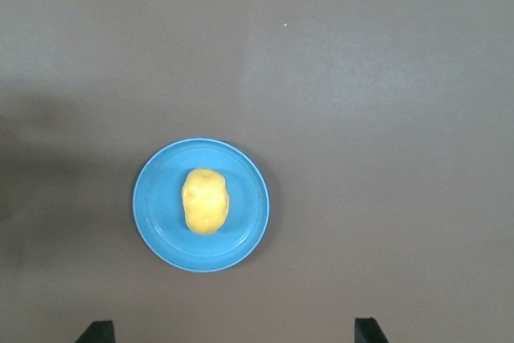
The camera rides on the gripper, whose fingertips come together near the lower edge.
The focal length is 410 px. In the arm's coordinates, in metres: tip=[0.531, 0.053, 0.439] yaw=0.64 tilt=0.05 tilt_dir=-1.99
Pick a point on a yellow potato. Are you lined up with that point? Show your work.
Yellow potato: pixel (204, 192)
Spot straight below the gripper: (265, 176)
Error right in the picture ≈ -0.080 m
Error up in the picture ≈ -0.012 m
Picture right, in the arm's axes = (cos(yaw), sin(yaw)) = (cos(0.64), sin(0.64)) = (0.802, 0.597)
Picture up, in the arm's axes = (-sin(yaw), cos(yaw)) = (-0.597, 0.802)
Move = error right × picture right + error up × picture up = -0.080 × (0.802, 0.597) + (-0.012) × (-0.597, 0.802) = (-0.057, -0.057) m
Target = tip + move = (0.531, 0.053) + (-0.057, -0.057) = (0.474, -0.004) m
Distance to move = √((-0.057)² + (-0.057)²) = 0.081 m
Lined up (within 0.02 m)? 0.081 ≥ 0.02, so no
